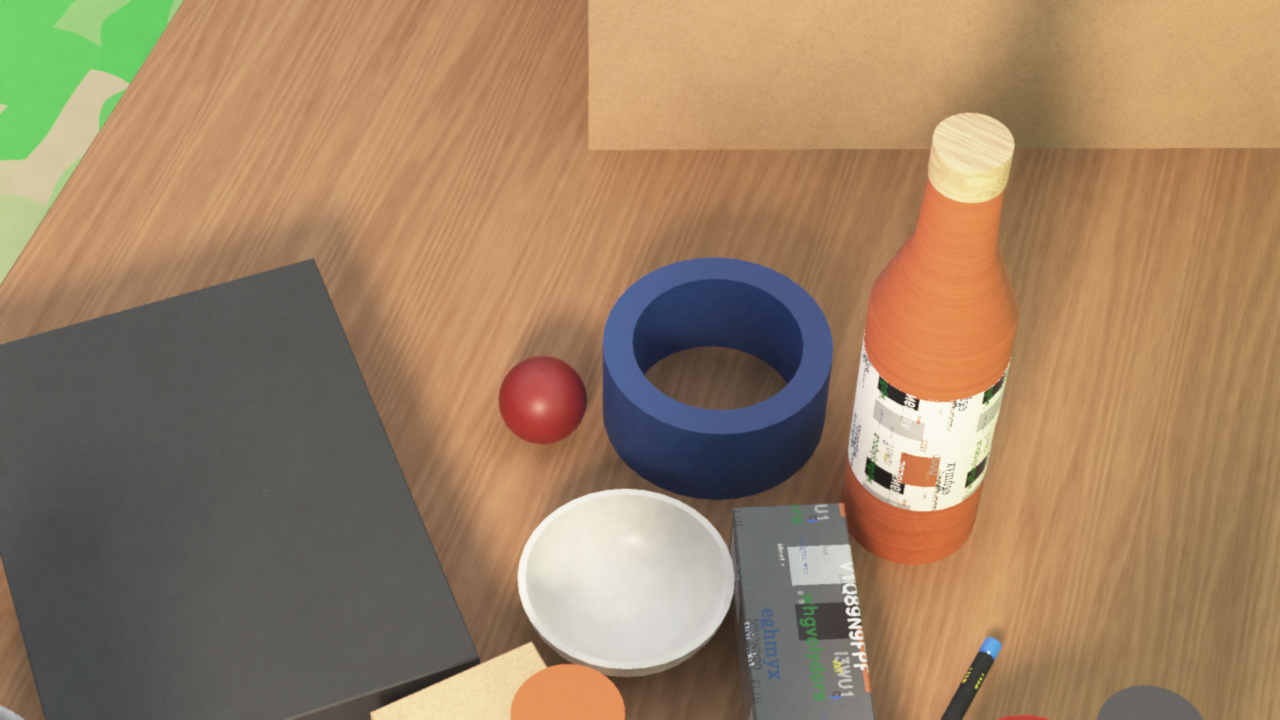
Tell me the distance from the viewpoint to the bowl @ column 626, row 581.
100.6 cm
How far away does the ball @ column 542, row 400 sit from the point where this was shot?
102.9 cm
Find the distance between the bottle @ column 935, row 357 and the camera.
91.2 cm
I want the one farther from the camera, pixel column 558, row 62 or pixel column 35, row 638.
Pixel column 558, row 62
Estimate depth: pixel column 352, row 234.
113.8 cm
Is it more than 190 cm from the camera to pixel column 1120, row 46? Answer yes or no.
No
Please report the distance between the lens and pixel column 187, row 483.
98.5 cm
